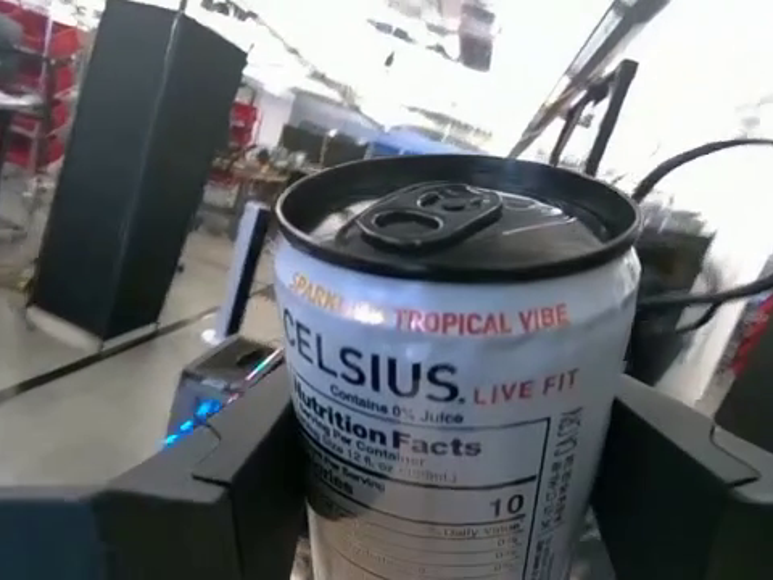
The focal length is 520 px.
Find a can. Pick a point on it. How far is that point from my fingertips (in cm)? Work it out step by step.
Where the fingertips would meet: pixel (451, 385), depth ≈ 11.0 cm
Can: pixel (458, 265), depth ≈ 6.0 cm
Forward = object depth - fingertip depth = 6.0 - 11.0 = -5.0 cm
Right of the fingertips ≈ -0.4 cm
Down from the fingertips ≈ -2.2 cm
Distance = √(forward² + right² + down²) = √((-5.0)² + (-0.4)² + (-2.2)²) = 5.5 cm
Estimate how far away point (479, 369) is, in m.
0.062
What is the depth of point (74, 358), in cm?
256.8
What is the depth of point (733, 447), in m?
0.067
